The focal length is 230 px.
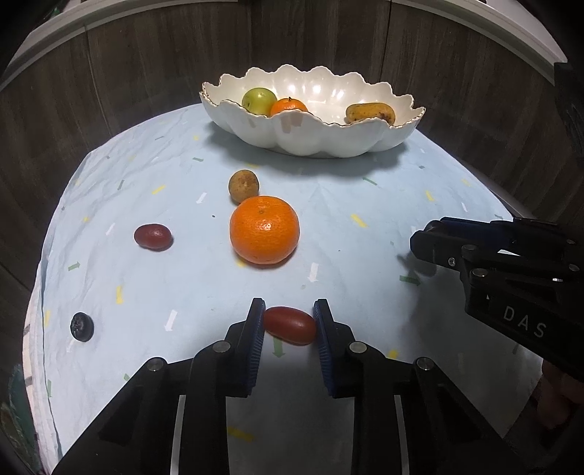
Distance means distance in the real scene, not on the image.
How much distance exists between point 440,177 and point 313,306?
9.01 inches

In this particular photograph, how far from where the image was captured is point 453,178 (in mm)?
222

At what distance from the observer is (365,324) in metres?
0.12

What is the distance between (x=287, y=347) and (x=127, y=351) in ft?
0.33

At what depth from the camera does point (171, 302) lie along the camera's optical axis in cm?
12.7

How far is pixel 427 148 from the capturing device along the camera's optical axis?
26.2 centimetres

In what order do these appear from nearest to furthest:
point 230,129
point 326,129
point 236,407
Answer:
point 236,407 < point 326,129 < point 230,129

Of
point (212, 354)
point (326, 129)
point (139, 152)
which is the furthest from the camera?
point (139, 152)

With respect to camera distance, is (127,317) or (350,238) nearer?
(127,317)

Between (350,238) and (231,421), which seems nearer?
(231,421)

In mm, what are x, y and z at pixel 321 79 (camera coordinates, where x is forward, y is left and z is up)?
(312, -57, 299)

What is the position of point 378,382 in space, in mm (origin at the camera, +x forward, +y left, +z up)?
(57, -28, -42)

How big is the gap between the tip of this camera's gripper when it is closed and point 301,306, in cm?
0.7

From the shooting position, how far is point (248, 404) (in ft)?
0.31

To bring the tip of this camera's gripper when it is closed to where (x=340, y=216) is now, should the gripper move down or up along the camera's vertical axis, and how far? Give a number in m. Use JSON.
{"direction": "up", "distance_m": 0.060}

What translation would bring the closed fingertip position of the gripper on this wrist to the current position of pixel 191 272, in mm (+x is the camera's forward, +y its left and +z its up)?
(11, 66, 18)

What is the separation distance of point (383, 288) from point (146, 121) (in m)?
0.47

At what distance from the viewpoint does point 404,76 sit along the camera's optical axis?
0.32 m

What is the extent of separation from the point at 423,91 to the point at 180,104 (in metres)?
0.56

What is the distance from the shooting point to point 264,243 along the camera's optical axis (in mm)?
128

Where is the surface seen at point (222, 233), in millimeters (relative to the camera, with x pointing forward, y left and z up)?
(163, 50, 11)

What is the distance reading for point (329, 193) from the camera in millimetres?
193

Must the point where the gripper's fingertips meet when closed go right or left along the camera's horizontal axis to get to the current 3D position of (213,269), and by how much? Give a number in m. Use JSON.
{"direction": "left", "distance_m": 0.050}

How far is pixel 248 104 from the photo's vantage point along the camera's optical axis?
24.4cm

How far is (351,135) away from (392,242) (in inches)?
3.68

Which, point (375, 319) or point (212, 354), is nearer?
point (212, 354)

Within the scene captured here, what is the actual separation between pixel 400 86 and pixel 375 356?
20.40 inches
